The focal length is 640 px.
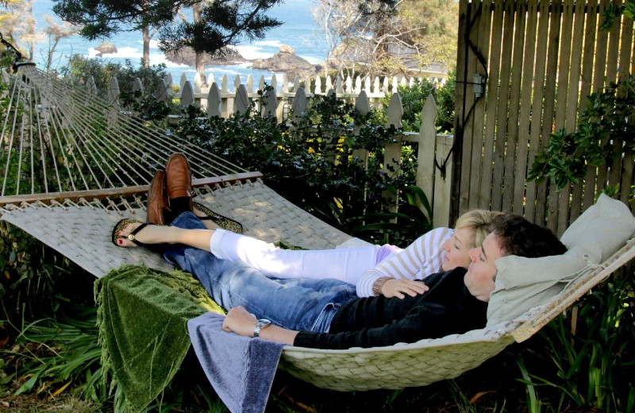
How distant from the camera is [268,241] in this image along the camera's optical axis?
2898mm

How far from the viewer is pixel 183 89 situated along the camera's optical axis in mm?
4680

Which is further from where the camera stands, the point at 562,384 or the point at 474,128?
the point at 474,128

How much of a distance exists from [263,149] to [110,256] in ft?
5.06

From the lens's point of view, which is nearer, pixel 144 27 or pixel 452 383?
pixel 452 383

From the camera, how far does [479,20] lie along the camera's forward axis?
3.17 m

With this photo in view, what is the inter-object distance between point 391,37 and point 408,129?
40.5 feet

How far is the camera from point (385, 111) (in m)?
6.41

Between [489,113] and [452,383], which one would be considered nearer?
[452,383]

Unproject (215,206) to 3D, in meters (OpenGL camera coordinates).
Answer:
(-0.49, 0.00, -3.06)

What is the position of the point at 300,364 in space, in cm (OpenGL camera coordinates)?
(-5, -44, -175)

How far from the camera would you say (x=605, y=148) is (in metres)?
2.96

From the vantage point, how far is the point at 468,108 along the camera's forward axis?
329 cm

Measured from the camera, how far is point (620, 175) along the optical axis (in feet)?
9.86

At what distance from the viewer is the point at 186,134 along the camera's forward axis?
156 inches

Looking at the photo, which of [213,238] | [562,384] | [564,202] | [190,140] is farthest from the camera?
[190,140]

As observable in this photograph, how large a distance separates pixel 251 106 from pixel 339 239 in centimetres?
152

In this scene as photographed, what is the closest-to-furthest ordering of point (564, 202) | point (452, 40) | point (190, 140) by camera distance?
point (564, 202) → point (190, 140) → point (452, 40)

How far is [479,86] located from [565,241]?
4.96 ft

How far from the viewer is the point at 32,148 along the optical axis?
2.71 m

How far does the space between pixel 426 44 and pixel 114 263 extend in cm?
1443

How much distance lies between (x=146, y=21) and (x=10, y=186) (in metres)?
1.75

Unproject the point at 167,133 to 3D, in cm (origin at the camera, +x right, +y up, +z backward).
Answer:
(-86, 42, -365)
